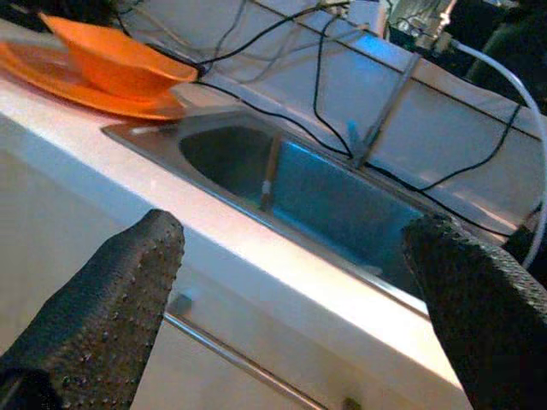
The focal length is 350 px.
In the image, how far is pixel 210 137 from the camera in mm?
568

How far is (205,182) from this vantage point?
377 millimetres

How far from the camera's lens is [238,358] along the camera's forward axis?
0.312 m

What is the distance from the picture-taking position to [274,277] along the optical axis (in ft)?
0.932

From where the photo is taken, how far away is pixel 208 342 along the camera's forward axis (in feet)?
1.034

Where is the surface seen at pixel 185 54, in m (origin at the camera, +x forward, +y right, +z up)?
(0.813, -0.210, 0.352)

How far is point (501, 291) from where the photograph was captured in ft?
0.216

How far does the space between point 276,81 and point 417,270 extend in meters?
0.746

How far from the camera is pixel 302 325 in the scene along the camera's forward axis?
0.285m

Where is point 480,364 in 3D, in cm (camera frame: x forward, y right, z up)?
(7.1, 4.3, -3.4)

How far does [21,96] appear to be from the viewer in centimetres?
37.3

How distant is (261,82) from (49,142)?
0.551 m

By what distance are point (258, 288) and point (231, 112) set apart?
0.473 m

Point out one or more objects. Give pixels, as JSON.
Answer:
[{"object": "sink", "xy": [342, 196]}]

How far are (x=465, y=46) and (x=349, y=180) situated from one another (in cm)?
30.8

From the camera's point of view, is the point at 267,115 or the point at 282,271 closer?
the point at 282,271

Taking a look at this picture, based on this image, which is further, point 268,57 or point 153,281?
point 268,57

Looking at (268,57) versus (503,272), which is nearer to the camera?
(503,272)
